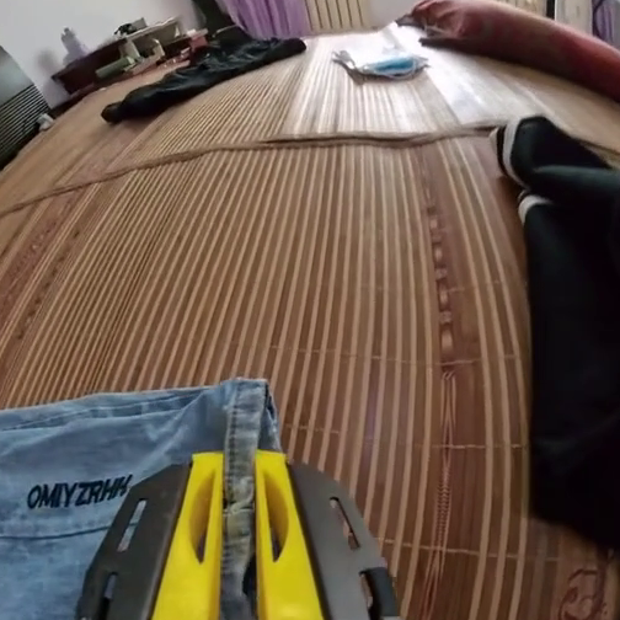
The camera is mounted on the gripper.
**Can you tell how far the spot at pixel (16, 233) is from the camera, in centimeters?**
55.9 cm

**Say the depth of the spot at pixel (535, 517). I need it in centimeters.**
17.0 cm

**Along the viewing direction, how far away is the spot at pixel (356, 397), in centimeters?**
24.6 cm

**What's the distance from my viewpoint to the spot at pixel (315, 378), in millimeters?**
260 mm

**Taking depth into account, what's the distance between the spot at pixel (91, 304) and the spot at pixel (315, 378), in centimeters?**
28.2 cm

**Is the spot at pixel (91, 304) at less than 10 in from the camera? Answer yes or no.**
No

